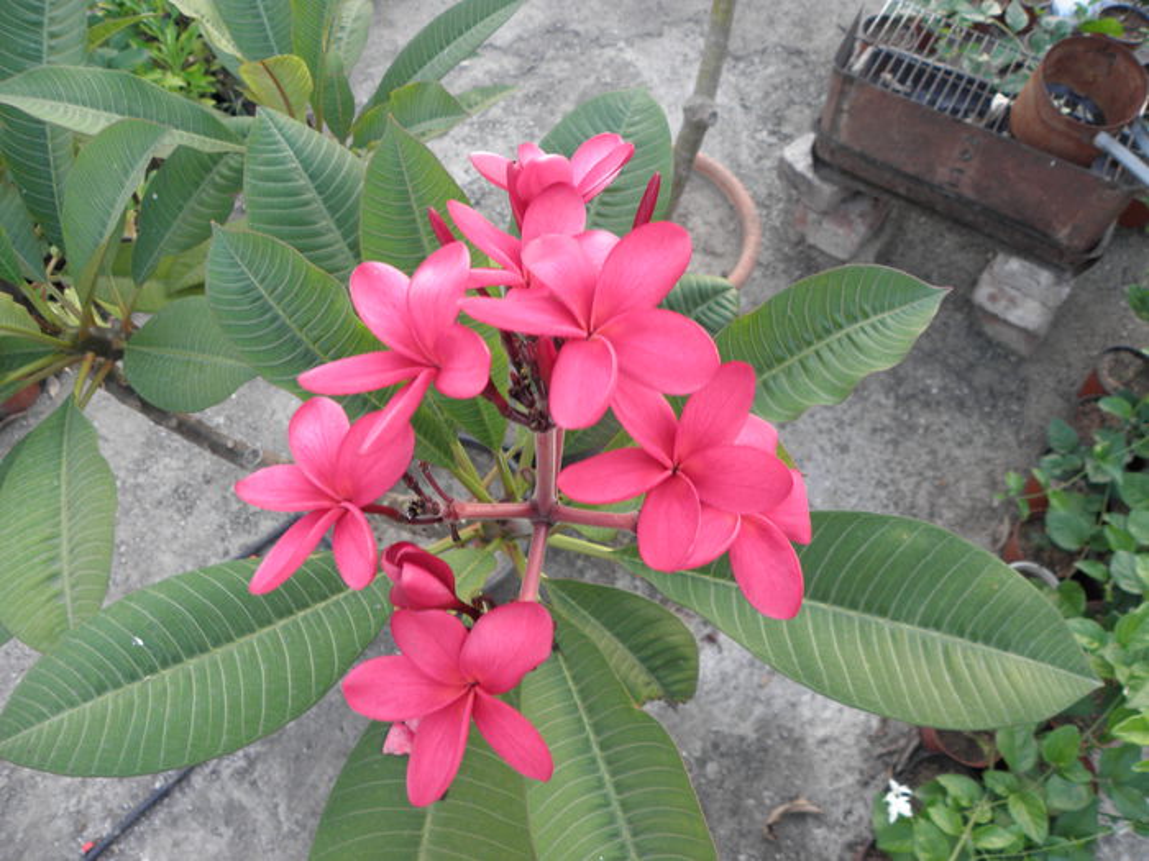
How much farther into the scene does the large green leaf at (903, 627) lie than the pink plumeria flower at (706, 487)? About 18.8cm
How much farther into the scene does pixel (480, 417) lie than pixel (737, 499)? About 33.3cm
How much farther into the scene does pixel (35, 492) lie than the pink flower petal at (360, 374)? About 33.4cm
How much farther into the scene does pixel (834, 607) lie than the plumeria flower cluster at (552, 394)? About 24.1cm
Next, the distance between the pink flower petal at (360, 374) and pixel (834, 607). About 34.9cm
